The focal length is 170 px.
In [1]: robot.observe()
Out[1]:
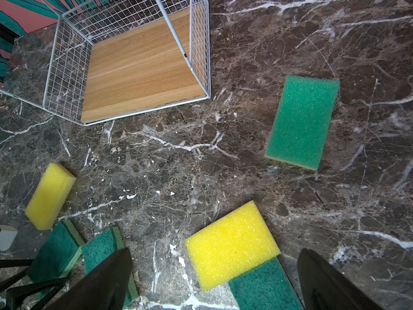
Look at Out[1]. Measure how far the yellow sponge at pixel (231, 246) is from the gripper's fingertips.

0.151 m

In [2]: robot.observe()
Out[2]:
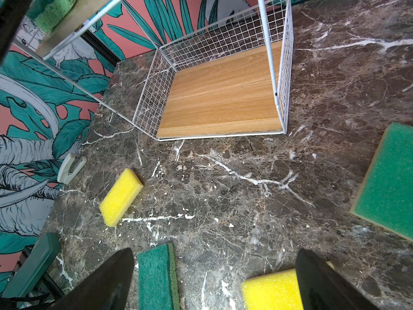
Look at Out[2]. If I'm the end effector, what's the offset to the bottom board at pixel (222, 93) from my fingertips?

right by 0.025 m, up by 0.038 m, forward by 0.330 m

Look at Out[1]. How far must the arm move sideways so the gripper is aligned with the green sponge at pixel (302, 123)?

right by 0.124 m

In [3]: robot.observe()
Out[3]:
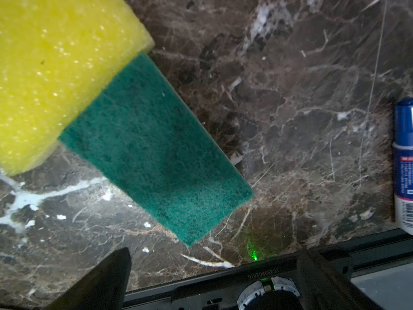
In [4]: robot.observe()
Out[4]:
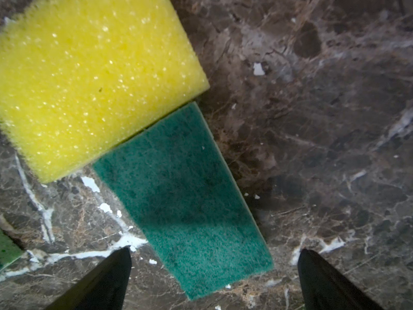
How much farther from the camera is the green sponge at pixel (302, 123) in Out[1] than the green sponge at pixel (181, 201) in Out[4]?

0.134 m

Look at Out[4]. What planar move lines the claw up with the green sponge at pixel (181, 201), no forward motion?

left by 0.017 m, up by 0.021 m

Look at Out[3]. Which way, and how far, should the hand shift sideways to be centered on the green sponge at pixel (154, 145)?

left by 0.037 m

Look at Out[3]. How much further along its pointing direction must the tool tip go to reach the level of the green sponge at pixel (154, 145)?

0.045 m

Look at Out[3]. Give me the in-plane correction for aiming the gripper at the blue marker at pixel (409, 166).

right by 0.169 m, up by 0.017 m

